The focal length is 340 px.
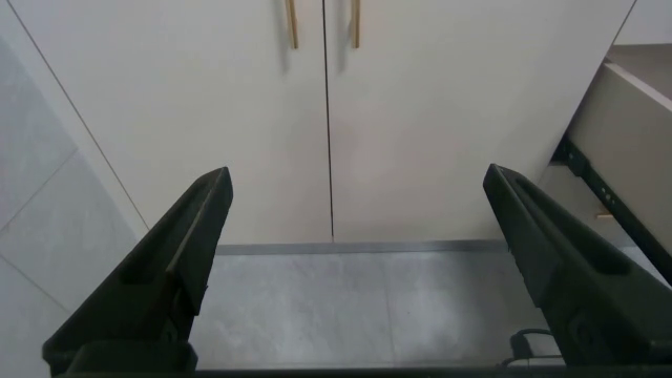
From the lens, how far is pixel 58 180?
554 mm

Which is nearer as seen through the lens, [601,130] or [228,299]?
[601,130]

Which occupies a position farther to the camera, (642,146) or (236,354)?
(236,354)

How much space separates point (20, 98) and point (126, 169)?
0.179 metres

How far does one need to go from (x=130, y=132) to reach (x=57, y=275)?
0.262 meters

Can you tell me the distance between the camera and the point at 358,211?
0.704 m

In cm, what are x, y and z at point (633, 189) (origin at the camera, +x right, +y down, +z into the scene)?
(41.3, -0.5, 46.1)

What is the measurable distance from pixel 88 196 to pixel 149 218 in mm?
126

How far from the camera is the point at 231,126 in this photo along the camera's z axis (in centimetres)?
56.0

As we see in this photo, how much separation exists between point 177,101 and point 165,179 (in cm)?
17.7

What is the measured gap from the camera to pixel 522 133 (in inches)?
22.57

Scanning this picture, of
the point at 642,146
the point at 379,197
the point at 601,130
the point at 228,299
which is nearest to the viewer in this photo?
the point at 642,146

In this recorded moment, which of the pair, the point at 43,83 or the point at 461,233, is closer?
the point at 43,83

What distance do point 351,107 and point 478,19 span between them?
0.209 meters

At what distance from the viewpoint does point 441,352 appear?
70.0cm

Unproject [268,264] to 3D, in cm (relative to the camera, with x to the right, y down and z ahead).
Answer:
(-15.9, 17.6, 85.0)

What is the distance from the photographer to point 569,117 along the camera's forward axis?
55.3 centimetres

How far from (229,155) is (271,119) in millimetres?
112

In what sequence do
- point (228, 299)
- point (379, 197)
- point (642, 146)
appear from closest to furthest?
1. point (642, 146)
2. point (379, 197)
3. point (228, 299)

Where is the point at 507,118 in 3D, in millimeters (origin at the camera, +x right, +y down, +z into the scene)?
(285, -122, 552)

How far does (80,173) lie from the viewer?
1.951ft

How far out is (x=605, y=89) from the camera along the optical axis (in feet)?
1.670

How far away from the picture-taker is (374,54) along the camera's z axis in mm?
478
